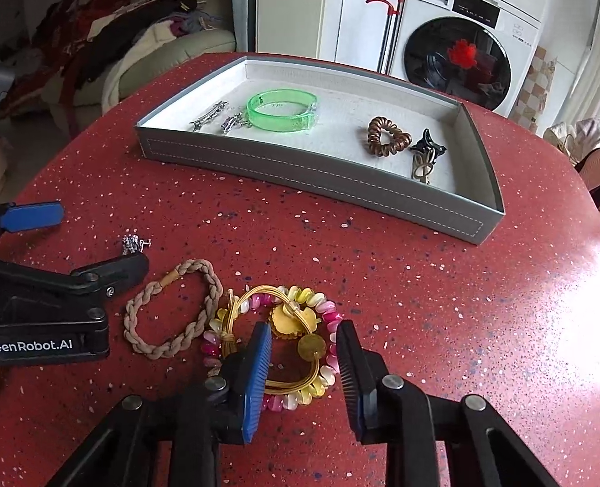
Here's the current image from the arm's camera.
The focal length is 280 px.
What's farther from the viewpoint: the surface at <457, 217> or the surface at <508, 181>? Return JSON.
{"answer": "surface at <508, 181>"}
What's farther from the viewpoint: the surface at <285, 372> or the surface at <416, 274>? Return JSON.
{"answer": "surface at <416, 274>"}
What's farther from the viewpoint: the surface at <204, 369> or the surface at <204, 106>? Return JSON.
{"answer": "surface at <204, 106>"}
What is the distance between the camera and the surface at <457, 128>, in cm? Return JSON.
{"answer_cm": 27.8}
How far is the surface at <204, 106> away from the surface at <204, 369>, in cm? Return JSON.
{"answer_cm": 26.9}
